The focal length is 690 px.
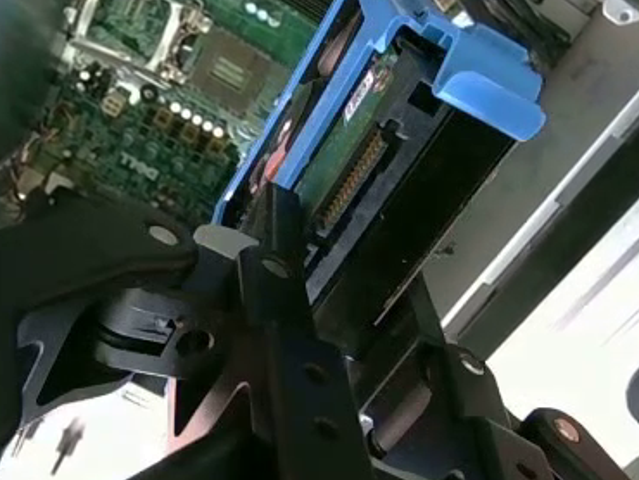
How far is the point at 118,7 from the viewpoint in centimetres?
40.0

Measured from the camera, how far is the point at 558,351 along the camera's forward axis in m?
0.516

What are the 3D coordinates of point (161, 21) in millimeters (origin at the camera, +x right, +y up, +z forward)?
(-91, 125, 400)

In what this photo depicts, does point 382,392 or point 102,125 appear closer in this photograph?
point 382,392

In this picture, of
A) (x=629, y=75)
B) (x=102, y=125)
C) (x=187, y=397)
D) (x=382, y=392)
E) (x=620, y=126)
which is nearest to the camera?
(x=187, y=397)

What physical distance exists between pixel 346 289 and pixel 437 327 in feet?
0.065

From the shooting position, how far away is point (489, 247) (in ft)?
1.054

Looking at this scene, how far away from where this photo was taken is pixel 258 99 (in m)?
0.422

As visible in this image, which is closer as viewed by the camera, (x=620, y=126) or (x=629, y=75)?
(x=620, y=126)

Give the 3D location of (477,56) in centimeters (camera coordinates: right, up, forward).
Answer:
(2.8, 3.2, 12.5)

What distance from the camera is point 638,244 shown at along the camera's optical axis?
1.562ft

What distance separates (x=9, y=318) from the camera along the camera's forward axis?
0.254 ft

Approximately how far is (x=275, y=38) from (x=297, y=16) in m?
0.018

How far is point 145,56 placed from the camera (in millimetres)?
410

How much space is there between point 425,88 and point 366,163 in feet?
0.058

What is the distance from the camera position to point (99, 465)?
23.04 inches

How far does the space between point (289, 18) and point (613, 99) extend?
187mm

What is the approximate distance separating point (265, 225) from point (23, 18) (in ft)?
0.802

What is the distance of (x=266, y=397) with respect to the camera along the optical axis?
0.271 feet

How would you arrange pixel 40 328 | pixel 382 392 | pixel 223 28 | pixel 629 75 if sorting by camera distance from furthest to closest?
pixel 223 28 → pixel 629 75 → pixel 382 392 → pixel 40 328

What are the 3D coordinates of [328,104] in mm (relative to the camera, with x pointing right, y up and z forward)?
(2, 29, 152)
